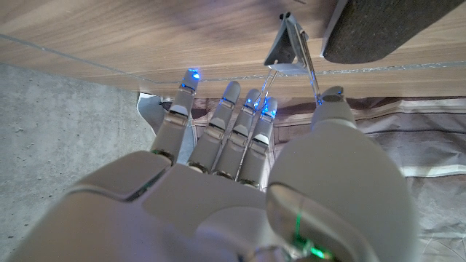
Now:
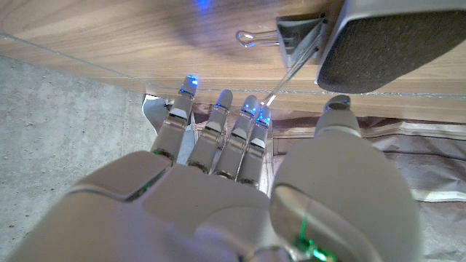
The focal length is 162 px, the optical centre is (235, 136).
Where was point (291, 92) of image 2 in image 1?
[292, 75]
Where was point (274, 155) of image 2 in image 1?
[276, 144]
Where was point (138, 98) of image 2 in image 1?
[132, 97]
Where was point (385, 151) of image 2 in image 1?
[386, 130]
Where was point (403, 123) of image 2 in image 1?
[402, 101]
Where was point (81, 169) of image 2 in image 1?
[78, 173]
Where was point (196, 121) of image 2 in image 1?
[194, 117]
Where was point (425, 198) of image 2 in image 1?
[427, 174]
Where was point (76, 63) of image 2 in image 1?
[64, 61]
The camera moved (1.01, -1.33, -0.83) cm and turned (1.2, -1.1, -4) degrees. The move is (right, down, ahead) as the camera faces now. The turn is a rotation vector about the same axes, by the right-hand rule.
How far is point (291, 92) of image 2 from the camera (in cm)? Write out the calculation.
Same point in image 1: (292, 75)
Lens distortion: small
Corrected for the turn = (292, 75) rotated by (-1.2, 1.1, 4) degrees = (299, 83)
Shift in y = 83 - 92 = -9 px, too small to triangulate
Depth by eye ≈ 32.0 cm
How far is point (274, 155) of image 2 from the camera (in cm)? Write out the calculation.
Same point in image 1: (276, 144)
Lens distortion: small
Corrected for the turn = (276, 144) rotated by (-1.2, 1.1, 4) degrees = (279, 150)
Shift in x = 279 - 274 = 5 px, too small to triangulate
Depth by eye ≈ 53.3 cm
